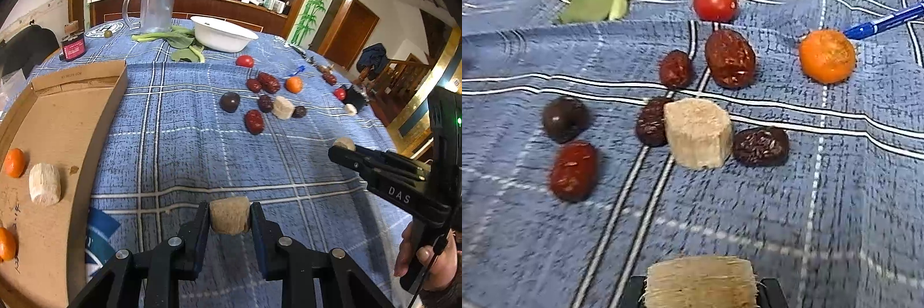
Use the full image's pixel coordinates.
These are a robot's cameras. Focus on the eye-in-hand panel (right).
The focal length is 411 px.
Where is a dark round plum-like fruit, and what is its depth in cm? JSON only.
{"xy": [566, 119], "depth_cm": 20.9}
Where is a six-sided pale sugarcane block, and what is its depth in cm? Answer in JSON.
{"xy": [697, 132], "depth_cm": 18.4}
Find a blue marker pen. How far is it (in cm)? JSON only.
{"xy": [903, 15], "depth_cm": 25.9}
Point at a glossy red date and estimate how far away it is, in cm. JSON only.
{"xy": [574, 170], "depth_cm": 18.7}
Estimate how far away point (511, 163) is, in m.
0.214
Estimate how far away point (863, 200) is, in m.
0.172
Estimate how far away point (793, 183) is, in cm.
18.6
